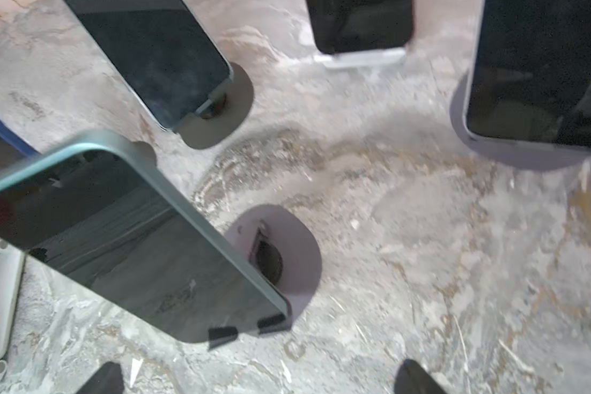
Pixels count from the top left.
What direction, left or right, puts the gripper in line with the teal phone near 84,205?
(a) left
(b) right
(a)
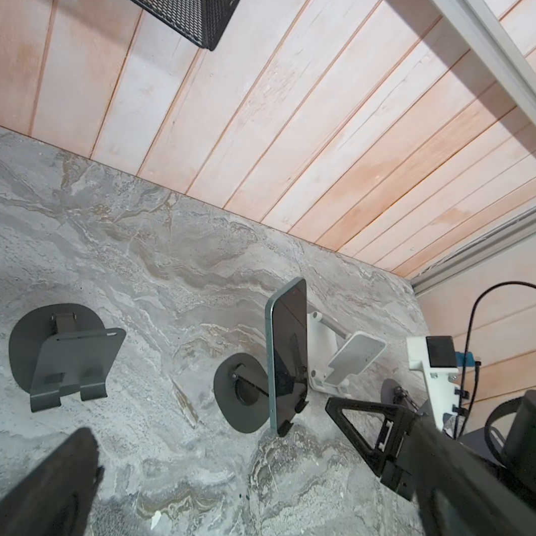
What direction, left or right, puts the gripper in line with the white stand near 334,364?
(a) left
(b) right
(b)
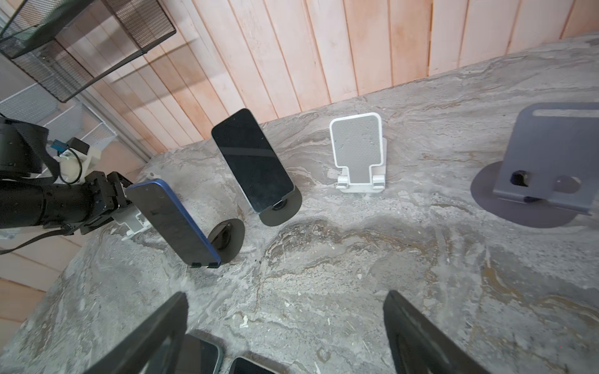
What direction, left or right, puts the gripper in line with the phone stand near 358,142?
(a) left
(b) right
(b)
